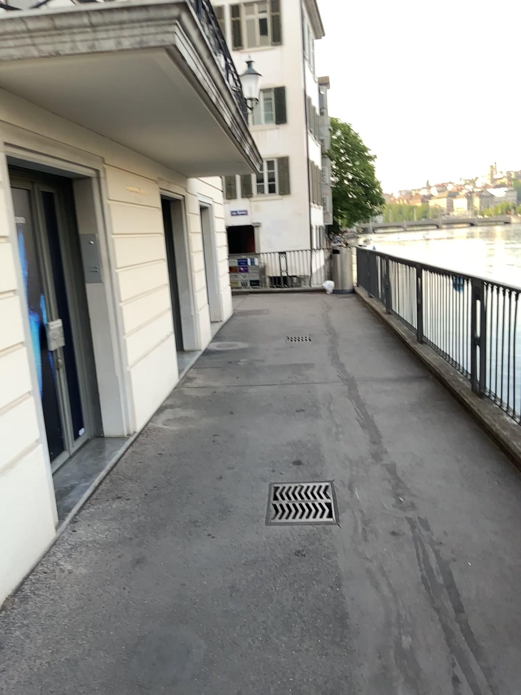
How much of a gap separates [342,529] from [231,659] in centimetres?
111

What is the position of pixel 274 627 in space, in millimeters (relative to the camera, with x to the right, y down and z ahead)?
(52, 1177, 2418)

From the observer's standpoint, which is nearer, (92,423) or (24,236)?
(24,236)

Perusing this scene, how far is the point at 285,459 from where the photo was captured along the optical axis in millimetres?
4219

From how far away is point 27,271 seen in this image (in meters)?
3.22

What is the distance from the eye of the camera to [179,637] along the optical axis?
2379mm

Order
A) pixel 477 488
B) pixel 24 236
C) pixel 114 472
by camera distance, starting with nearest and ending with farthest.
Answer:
1. pixel 24 236
2. pixel 477 488
3. pixel 114 472

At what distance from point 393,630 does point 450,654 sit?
0.78ft

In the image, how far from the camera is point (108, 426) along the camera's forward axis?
4.77 meters

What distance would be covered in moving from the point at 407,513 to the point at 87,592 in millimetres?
1757

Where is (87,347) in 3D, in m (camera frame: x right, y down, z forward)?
(-1.41, 0.02, 4.67)

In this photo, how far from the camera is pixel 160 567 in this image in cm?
290

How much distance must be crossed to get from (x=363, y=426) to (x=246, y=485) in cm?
135

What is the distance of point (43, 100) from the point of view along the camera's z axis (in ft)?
10.6

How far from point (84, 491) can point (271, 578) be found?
5.20 ft

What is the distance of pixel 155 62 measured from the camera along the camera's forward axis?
2.74 metres

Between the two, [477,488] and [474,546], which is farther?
[477,488]

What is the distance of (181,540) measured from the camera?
3152 millimetres

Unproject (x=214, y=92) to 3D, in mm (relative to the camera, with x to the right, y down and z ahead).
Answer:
(-292, -1565, 3580)

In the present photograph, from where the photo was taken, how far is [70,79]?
2.84m

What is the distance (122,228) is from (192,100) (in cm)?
169

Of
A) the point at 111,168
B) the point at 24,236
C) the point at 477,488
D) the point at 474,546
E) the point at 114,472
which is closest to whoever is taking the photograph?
the point at 474,546

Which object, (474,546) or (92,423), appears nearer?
(474,546)
